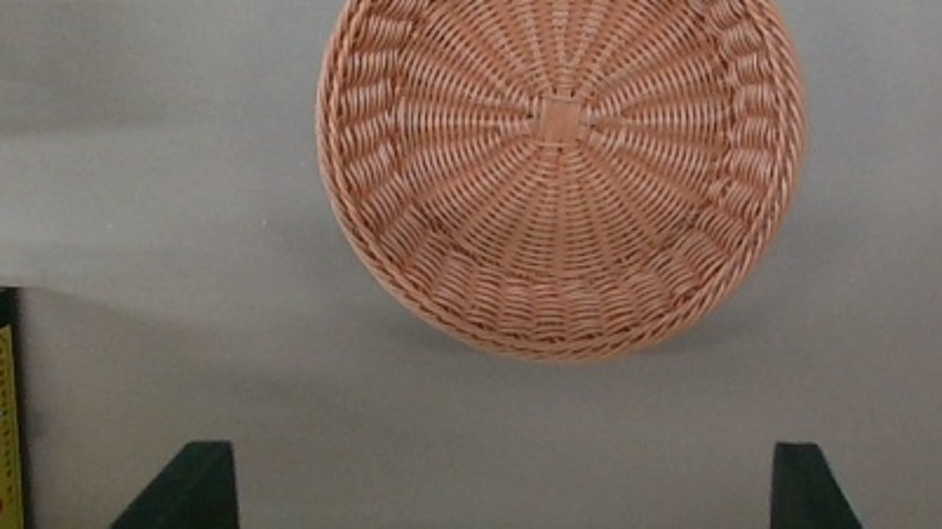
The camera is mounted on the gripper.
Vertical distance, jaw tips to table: 0.445 metres
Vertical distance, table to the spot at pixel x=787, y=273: 0.000 metres
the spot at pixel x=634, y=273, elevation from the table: 0.017 metres
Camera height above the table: 0.598 metres
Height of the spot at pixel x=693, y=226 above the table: 0.018 metres
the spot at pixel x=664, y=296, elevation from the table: 0.036 metres
